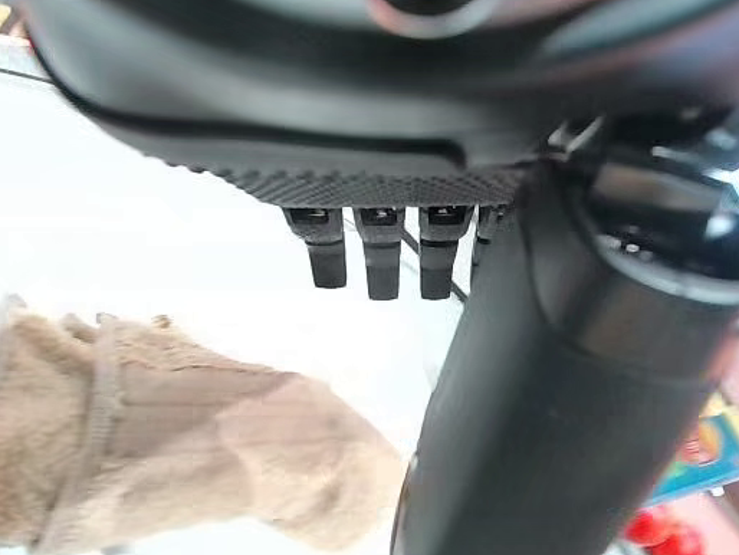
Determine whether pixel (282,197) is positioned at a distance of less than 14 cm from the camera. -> Yes.
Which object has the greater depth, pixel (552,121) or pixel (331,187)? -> Pixel (331,187).
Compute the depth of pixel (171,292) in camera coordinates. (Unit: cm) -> About 24.9 cm.
